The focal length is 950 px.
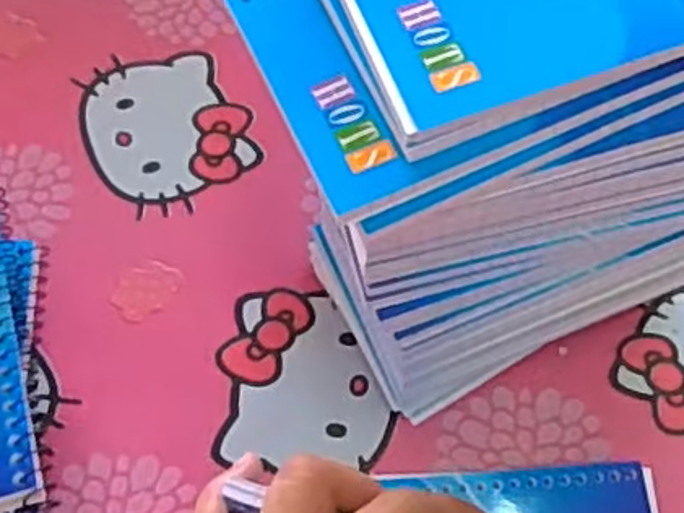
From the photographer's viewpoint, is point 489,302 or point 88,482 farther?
point 88,482

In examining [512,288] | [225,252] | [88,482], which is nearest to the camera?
[512,288]

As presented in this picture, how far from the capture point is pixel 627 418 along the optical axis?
15.10 inches

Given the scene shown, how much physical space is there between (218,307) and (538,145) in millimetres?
191

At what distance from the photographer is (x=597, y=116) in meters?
0.26

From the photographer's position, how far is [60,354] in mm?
400

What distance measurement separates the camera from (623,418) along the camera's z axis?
384 mm

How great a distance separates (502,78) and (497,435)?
7.06 inches

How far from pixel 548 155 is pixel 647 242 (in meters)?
0.08

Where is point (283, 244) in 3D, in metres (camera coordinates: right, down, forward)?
(-0.025, -0.006, 0.420)

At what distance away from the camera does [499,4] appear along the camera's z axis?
0.857 feet

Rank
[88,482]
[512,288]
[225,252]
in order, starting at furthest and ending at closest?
[225,252]
[88,482]
[512,288]

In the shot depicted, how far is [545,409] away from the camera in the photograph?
38.6cm

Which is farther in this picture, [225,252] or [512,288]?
[225,252]

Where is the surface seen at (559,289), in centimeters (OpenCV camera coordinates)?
(7.6, 1.1, 33.2)

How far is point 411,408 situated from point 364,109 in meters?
0.16

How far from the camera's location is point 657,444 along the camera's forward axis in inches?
14.92

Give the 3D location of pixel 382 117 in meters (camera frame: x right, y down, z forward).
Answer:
(0.011, -0.038, 0.258)

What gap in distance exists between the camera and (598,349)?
1.300 feet

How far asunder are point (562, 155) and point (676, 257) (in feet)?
0.35

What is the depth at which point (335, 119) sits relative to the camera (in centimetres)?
25.8

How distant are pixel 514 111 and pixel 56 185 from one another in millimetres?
257
